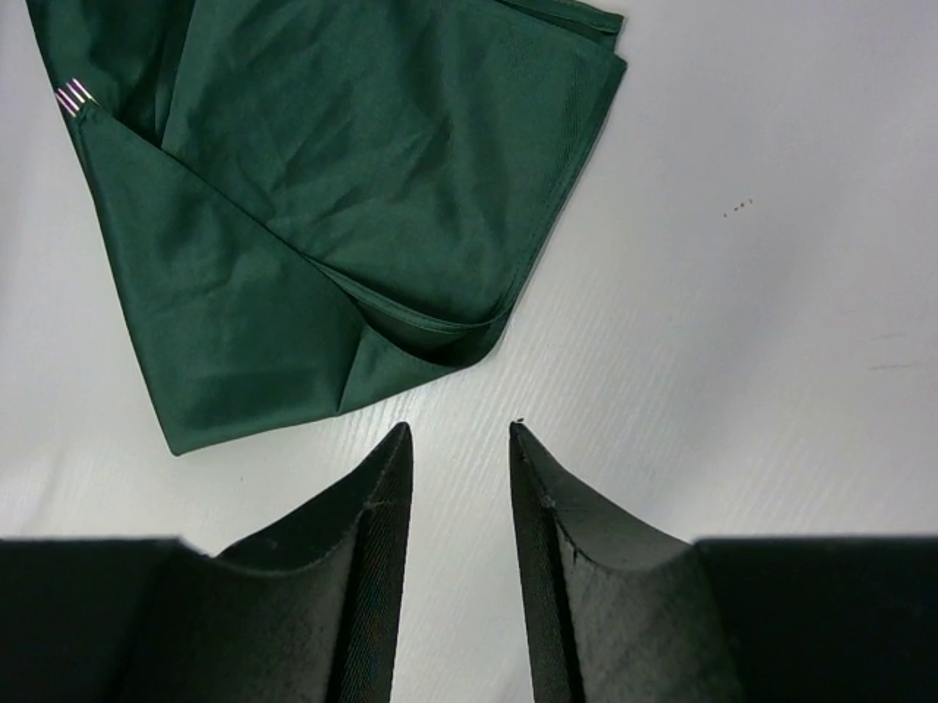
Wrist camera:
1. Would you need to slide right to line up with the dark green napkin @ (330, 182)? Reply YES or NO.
NO.
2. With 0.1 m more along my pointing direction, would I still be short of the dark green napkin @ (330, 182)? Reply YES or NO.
YES.
